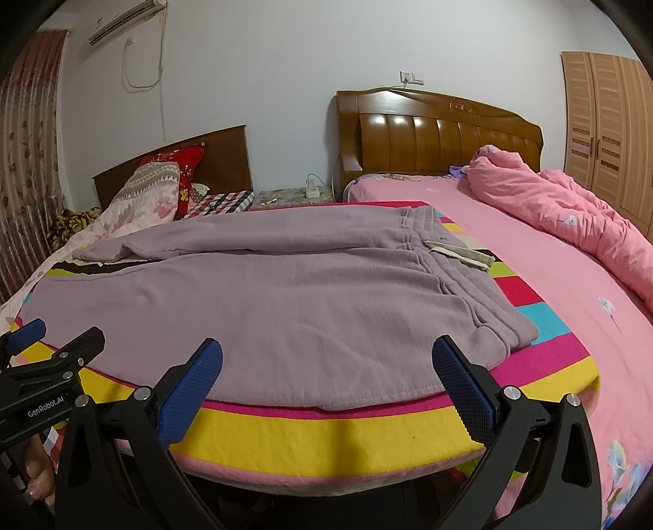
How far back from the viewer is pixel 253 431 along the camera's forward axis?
0.143 metres

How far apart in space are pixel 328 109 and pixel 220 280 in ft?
4.965

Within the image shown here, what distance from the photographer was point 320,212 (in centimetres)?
50.0

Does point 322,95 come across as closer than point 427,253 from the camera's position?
No

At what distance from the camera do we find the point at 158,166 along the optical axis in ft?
3.711

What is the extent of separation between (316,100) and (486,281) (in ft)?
5.148

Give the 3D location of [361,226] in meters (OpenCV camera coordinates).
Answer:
(0.058, -0.074, 0.432)

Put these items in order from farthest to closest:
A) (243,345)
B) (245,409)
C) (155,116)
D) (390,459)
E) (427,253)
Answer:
(155,116) > (427,253) > (243,345) > (245,409) > (390,459)

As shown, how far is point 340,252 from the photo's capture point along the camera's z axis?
349mm

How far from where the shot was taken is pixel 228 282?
30.1cm

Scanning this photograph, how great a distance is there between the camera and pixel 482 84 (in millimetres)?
1277

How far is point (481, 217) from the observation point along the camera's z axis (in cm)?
77.9

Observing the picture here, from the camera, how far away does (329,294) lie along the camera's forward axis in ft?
0.887

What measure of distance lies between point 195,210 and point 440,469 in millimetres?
1522

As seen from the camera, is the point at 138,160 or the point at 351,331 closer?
the point at 351,331

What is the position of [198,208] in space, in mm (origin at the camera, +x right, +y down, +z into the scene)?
(-761, -359, 1324)

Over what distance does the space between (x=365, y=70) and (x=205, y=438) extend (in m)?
1.846

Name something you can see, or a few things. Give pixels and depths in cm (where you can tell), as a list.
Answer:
- wardrobe (604, 135)
- cream drawstring (461, 255): 32.3 cm
- pink quilt (571, 228)
